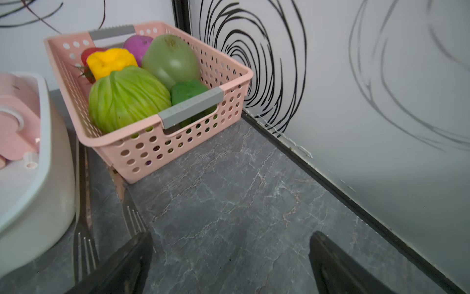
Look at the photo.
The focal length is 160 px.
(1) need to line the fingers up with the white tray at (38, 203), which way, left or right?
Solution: left
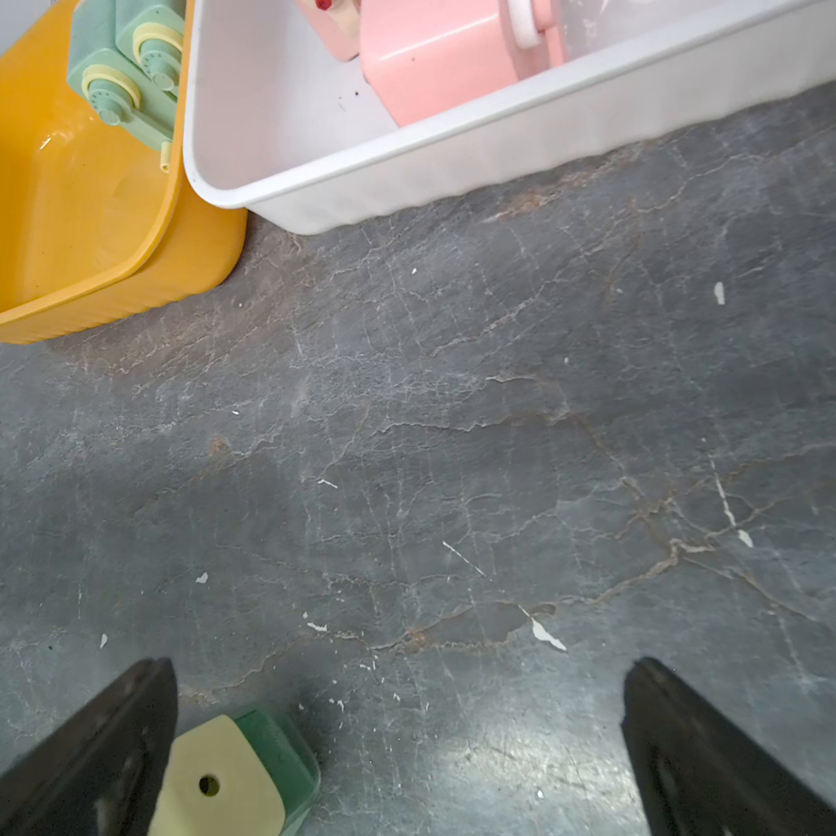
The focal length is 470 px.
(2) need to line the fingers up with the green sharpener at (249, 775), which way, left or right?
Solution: left
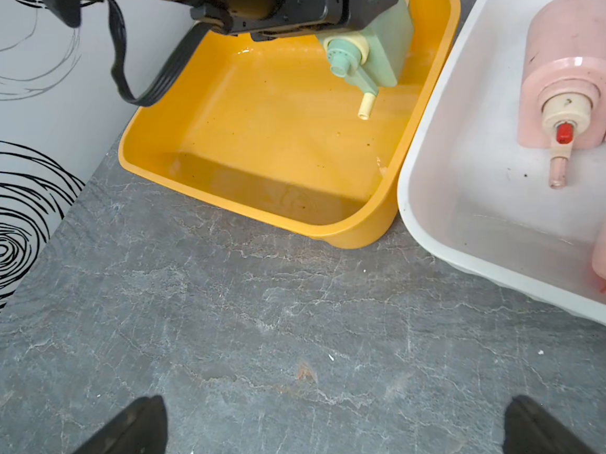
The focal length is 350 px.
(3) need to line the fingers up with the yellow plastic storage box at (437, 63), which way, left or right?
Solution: right
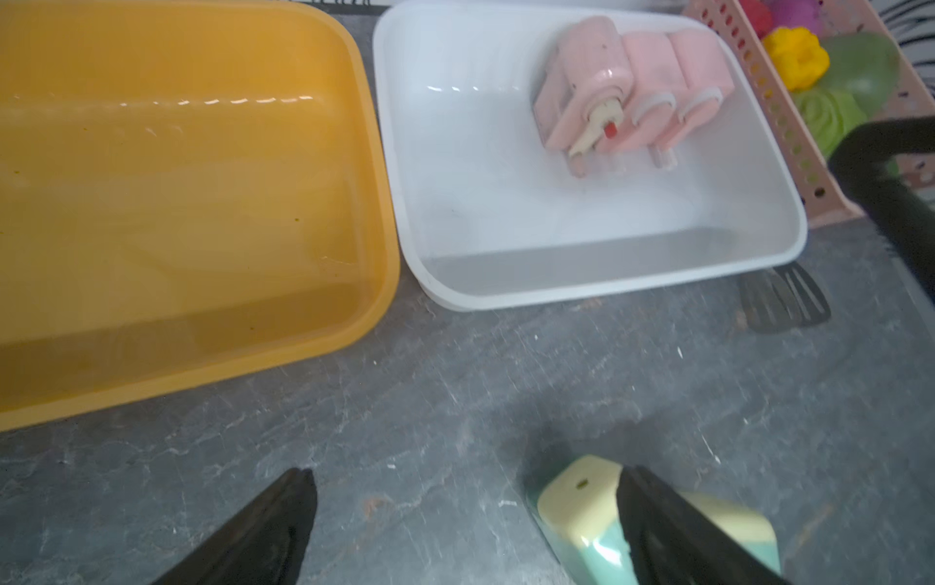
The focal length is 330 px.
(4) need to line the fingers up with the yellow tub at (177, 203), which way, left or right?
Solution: left
